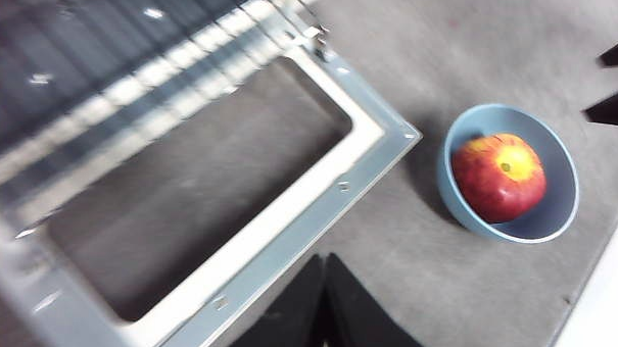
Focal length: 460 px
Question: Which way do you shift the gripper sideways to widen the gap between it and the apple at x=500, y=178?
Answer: left

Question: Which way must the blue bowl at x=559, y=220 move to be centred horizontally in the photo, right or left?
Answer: left

